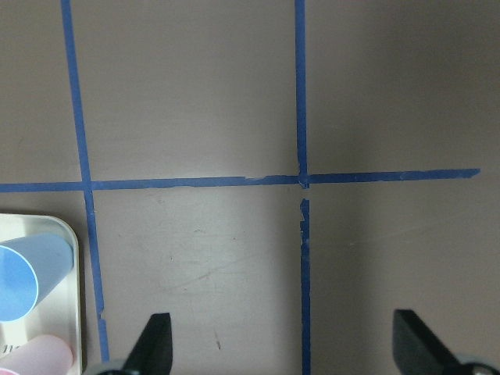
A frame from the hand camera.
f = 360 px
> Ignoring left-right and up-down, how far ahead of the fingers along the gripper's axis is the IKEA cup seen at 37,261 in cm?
18.5
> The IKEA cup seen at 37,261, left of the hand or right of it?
left
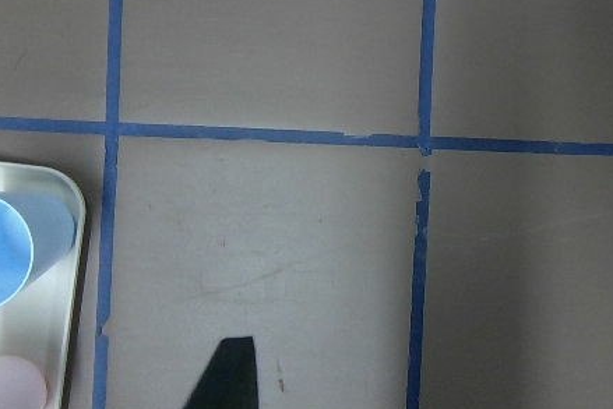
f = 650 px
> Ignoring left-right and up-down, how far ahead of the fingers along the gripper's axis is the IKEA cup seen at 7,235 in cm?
31.5
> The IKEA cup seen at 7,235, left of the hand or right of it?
left
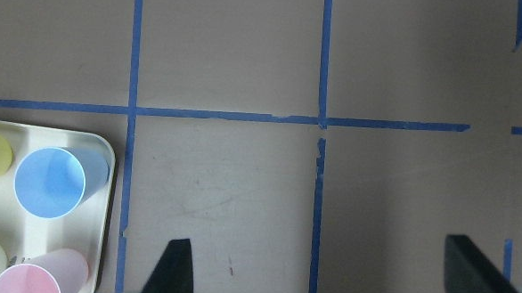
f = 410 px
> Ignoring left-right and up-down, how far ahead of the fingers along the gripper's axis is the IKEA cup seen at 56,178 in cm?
32.3
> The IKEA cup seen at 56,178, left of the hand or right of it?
left
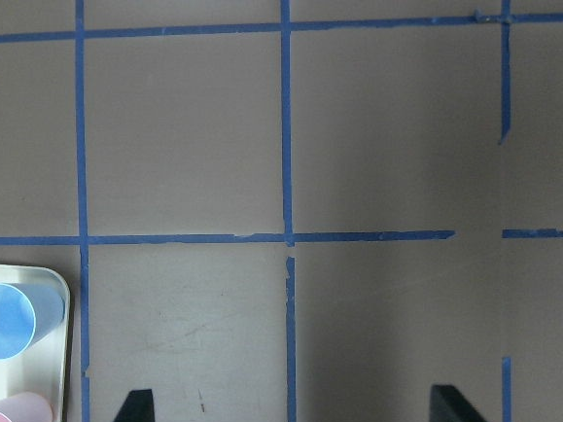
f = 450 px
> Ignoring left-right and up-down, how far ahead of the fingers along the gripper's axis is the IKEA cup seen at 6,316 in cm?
33.0
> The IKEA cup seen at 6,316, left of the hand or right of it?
left
